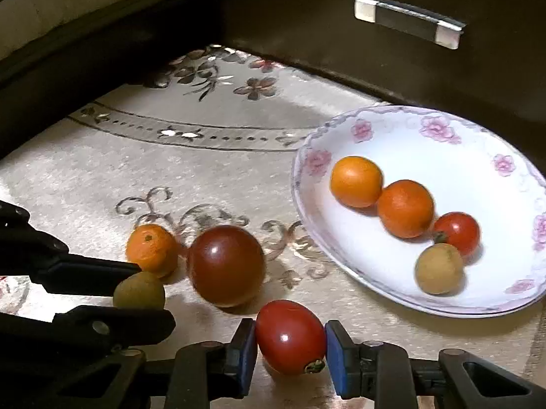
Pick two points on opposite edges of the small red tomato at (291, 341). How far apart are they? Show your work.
Physical size ≈ 2.9 cm
Opposite edges: (285, 299), (296, 374)
Size in pixels = √((296 - 285)² + (374 - 299)²) = 76 px
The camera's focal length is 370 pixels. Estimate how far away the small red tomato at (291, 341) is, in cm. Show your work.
Depth = focal length × physical size / size in pixels = 370 × 2.9 / 76 = 14.1 cm
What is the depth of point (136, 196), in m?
0.244
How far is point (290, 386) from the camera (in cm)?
16.8
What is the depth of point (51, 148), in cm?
27.6
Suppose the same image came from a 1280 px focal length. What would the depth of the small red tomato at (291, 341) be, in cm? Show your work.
Depth = focal length × physical size / size in pixels = 1280 × 2.9 / 76 = 48.8 cm
